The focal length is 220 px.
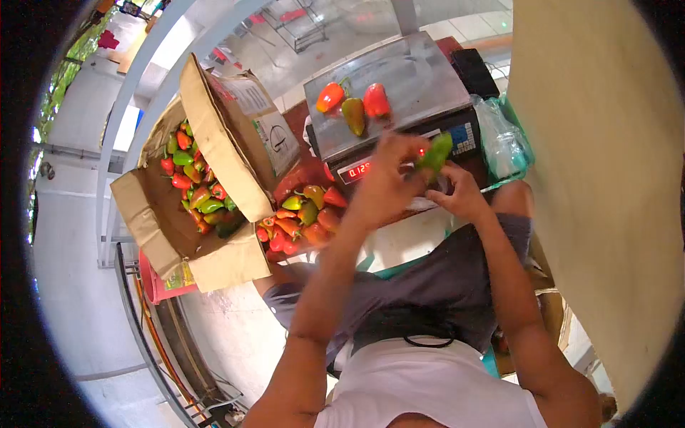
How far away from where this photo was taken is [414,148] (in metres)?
0.291

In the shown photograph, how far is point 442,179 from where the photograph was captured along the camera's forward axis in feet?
1.359

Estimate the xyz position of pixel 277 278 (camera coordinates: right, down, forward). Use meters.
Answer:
(-0.228, 0.200, 0.526)

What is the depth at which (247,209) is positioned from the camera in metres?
0.324

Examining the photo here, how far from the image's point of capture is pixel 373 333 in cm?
38.8

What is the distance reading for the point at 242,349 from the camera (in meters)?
1.272

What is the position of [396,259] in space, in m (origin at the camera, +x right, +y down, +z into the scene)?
(0.147, 0.255, 0.955)

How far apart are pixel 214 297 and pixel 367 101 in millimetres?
1876

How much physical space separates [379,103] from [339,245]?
0.278 metres

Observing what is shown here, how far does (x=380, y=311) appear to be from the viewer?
403 millimetres

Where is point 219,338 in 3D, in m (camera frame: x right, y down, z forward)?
(-1.329, 1.257, 1.405)

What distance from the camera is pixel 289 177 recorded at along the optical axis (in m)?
0.628

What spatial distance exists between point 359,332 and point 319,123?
1.532 feet

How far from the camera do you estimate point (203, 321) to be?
1506 mm

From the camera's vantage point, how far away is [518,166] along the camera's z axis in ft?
1.350
